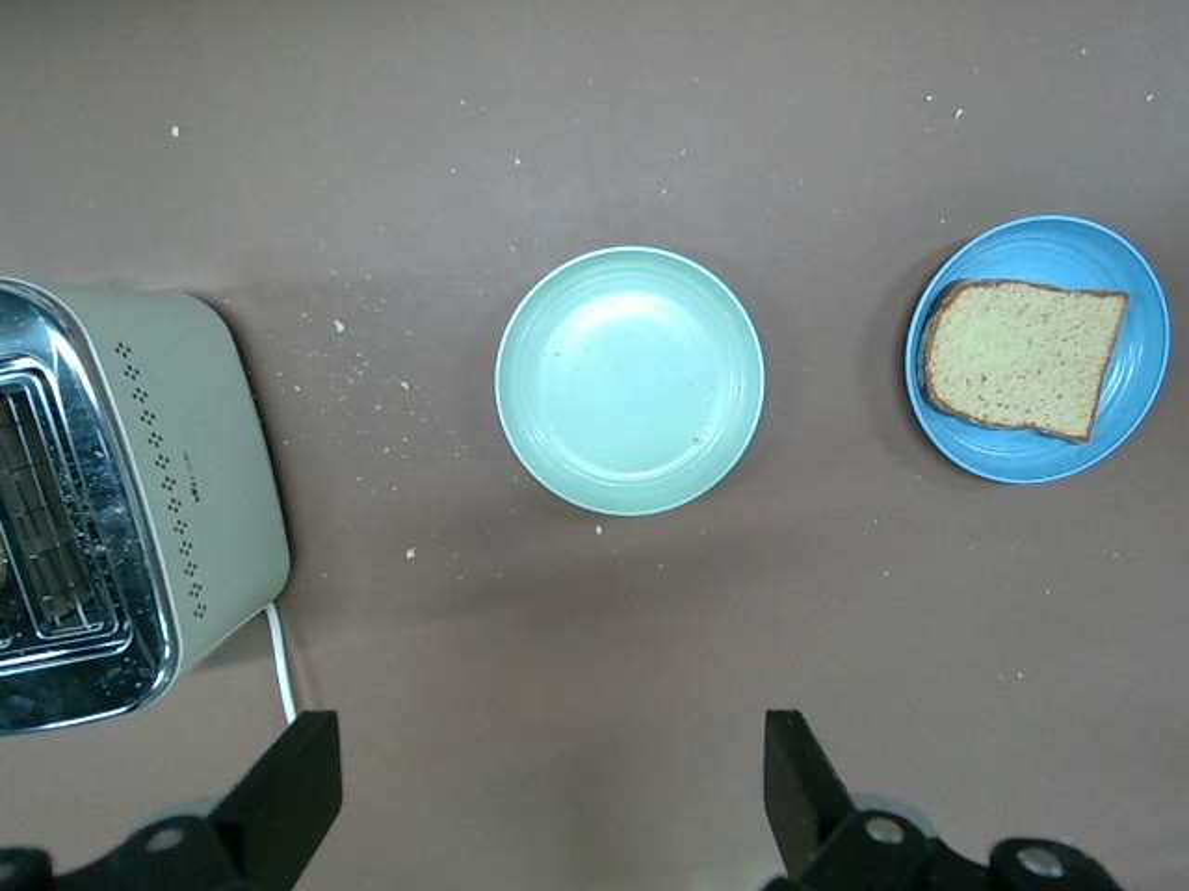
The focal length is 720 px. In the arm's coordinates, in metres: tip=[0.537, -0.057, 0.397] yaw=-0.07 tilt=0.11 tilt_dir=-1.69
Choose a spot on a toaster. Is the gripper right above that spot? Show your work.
Toaster: pixel (142, 528)
Where the gripper would land: (589, 430)
Offset right in the image ≈ -0.239 m
Offset up in the image ≈ -0.018 m
Image right, in the arm's axes = (cos(yaw), sin(yaw)) = (cos(-0.07), sin(-0.07)) = (0.998, -0.070)
Image up, in the arm's axes = (-sin(yaw), cos(yaw)) = (0.070, 0.998)
Move = offset right × image right + offset up × image up = -0.239 × (0.998, -0.070) + (-0.018) × (0.070, 0.998) = (-0.240, -0.001) m
Goal = tip + move = (0.537, -0.057) + (-0.240, -0.001) = (0.297, -0.058) m
Distance to move = √((-0.240)² + (-0.001)²) = 0.240 m
Lined up (within 0.02 m)? 0.240 ≥ 0.02, so no
